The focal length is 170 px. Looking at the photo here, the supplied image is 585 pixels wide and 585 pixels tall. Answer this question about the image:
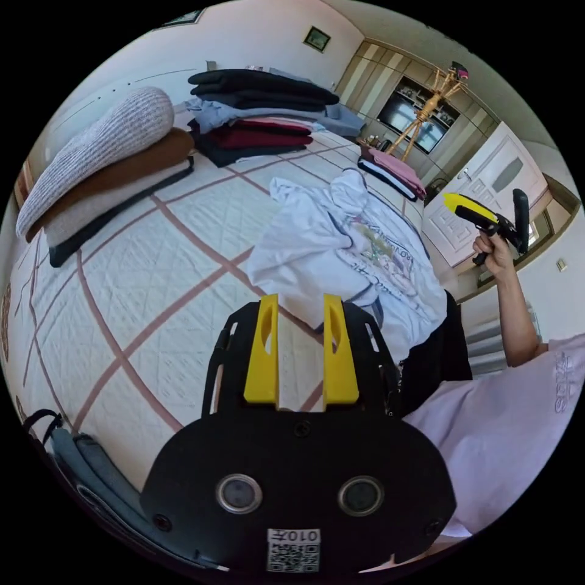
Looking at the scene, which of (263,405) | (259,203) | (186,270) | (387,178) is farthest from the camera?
(387,178)

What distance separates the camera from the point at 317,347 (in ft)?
0.705

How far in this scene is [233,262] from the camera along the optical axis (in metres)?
0.236

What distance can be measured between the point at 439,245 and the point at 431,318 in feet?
8.272

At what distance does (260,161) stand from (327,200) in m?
0.231

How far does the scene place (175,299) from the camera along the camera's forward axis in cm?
19.2

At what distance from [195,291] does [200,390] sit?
0.124 m

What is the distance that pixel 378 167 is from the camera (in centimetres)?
55.0

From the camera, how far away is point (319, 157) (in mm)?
506

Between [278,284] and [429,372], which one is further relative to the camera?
[429,372]

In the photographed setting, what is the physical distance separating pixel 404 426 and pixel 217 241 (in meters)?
0.289

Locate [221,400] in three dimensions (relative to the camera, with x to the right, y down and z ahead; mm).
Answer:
(-30, 41, 59)

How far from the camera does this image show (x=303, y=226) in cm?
29.6

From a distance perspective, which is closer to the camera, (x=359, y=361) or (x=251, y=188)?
(x=359, y=361)

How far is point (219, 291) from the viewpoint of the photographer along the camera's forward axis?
0.213 m

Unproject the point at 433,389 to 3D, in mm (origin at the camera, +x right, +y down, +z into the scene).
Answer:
(327, 214, 290)

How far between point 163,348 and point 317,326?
199 mm

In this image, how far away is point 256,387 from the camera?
0.065 m

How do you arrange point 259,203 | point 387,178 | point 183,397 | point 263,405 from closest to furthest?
point 263,405 < point 183,397 < point 259,203 < point 387,178

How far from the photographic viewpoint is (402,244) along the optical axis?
15.16 inches

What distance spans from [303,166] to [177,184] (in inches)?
13.95

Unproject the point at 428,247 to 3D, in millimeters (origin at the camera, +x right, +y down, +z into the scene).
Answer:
(1864, -716, 1899)

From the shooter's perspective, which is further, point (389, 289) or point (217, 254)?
point (389, 289)
